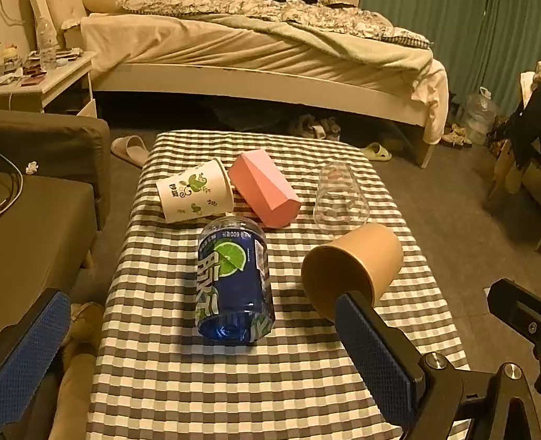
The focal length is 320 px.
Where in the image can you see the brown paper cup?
(354,265)

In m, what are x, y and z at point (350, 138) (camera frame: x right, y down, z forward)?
(0.472, -0.448, 1.768)

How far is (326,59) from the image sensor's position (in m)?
1.338

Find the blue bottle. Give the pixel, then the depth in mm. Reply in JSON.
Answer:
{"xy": [234, 281], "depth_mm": 267}

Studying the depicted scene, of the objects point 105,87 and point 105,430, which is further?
point 105,87

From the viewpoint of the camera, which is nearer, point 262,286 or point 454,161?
point 262,286

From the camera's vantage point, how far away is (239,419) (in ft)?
0.777

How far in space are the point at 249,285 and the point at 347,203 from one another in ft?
0.877

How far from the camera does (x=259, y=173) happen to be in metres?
0.406

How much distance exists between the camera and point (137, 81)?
1.287 m

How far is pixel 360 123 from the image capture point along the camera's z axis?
187.2 cm

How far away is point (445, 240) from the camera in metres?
1.321

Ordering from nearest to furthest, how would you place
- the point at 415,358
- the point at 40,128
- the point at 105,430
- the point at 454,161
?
the point at 415,358, the point at 105,430, the point at 40,128, the point at 454,161

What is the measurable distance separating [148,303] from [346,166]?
40.8cm

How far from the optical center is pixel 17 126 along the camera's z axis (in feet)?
2.062

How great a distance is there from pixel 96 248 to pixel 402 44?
1.613m

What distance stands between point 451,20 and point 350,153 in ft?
10.796

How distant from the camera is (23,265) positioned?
19.79 inches

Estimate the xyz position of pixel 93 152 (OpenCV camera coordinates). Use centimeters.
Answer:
(-43.7, -16.9, 70.2)
